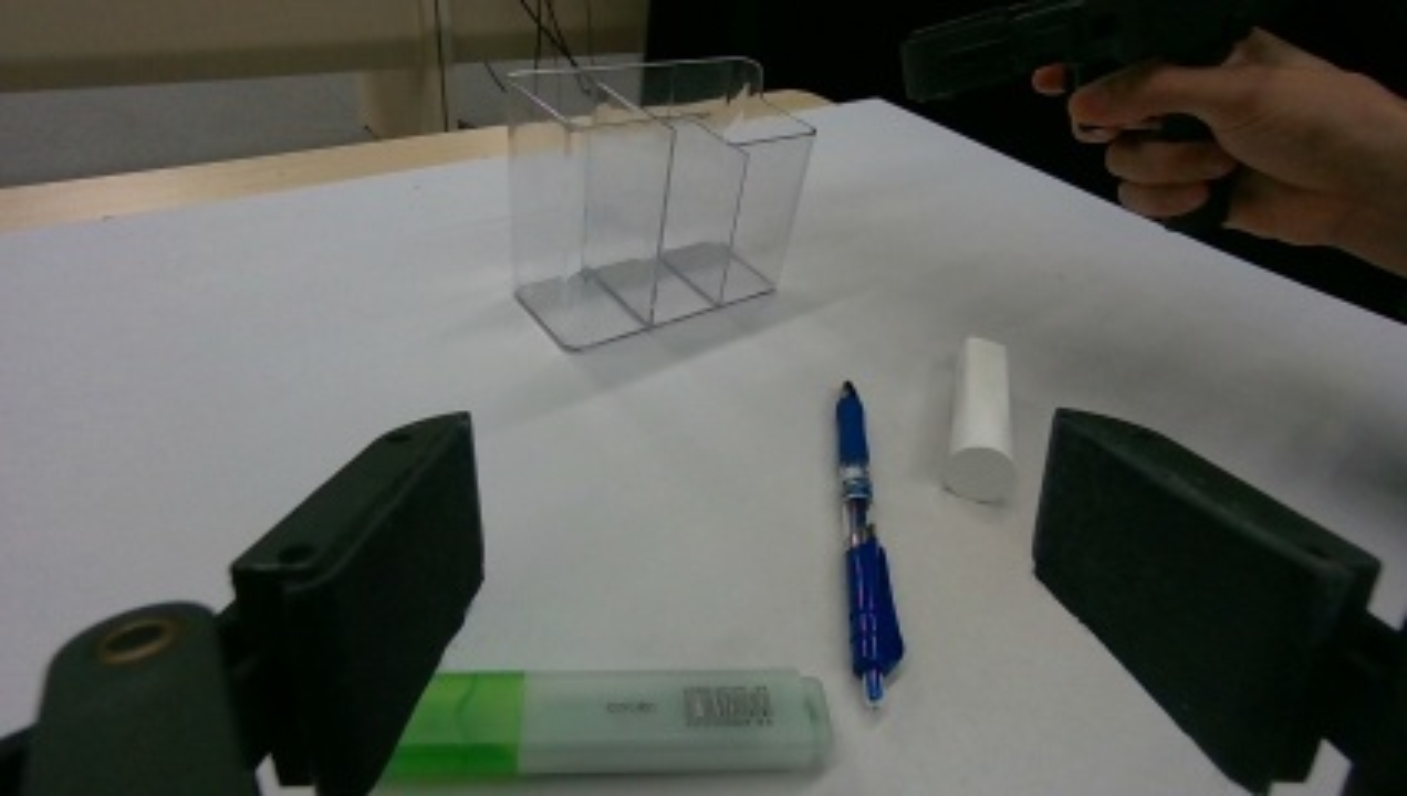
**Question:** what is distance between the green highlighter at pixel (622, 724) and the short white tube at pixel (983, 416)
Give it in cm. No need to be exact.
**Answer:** I get 18 centimetres.

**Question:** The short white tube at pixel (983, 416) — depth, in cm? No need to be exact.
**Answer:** Roughly 28 centimetres from the viewpoint.

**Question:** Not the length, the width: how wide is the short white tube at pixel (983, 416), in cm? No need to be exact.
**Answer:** I'd put it at 2 centimetres.

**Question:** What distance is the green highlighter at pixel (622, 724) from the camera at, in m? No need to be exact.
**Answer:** It's roughly 0.18 metres from the lens.

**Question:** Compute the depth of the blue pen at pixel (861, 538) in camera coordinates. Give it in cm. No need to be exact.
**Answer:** Depth: 25 centimetres.

